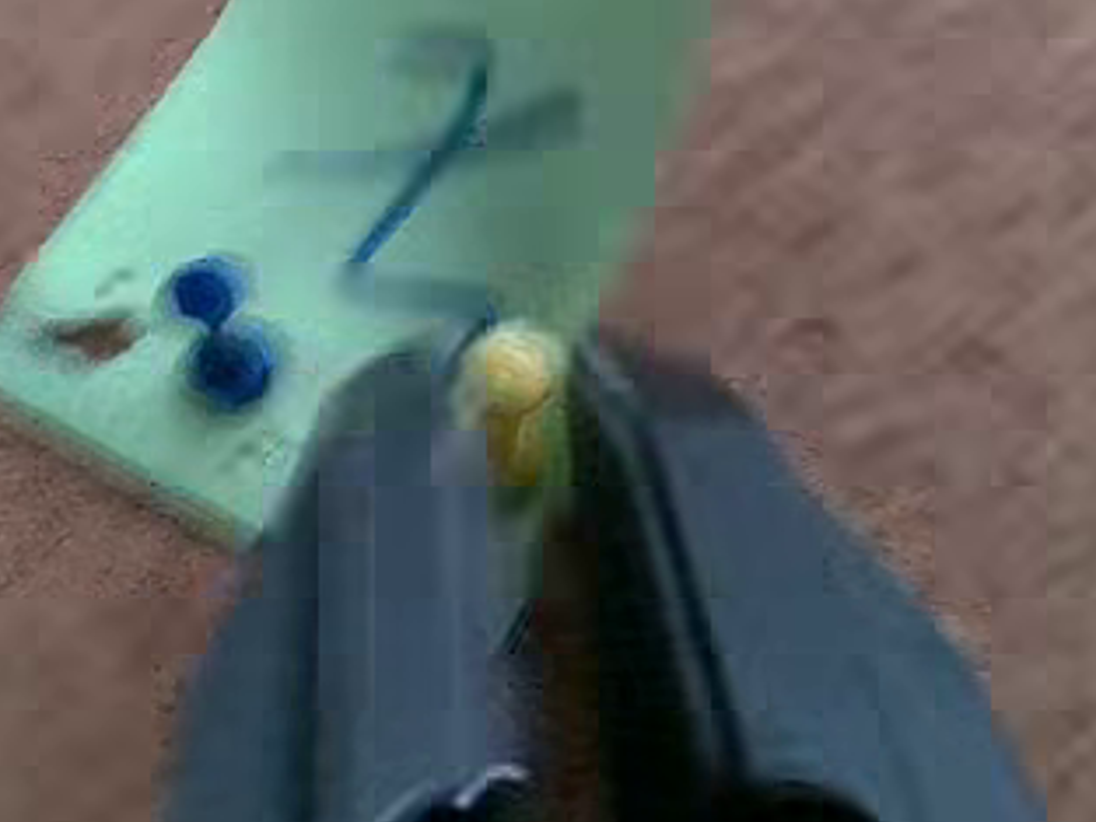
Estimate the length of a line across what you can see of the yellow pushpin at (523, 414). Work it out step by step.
Physical span ≈ 1.2 cm
Edges: (509, 327), (535, 482)
Span in pixels = √((535 − 509)² + (482 − 327)²) = 157 px
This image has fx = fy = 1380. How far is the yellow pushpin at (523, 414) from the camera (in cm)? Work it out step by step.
Depth = focal length × physical span / span in pixels = 1380 × 1.2 / 157 = 10.5 cm
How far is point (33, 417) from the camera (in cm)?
11.5
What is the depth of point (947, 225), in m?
0.11
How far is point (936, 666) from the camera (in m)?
0.07
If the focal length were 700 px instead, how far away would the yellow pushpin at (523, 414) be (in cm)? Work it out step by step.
Depth = focal length × physical span / span in pixels = 700 × 1.2 / 157 = 5.4 cm
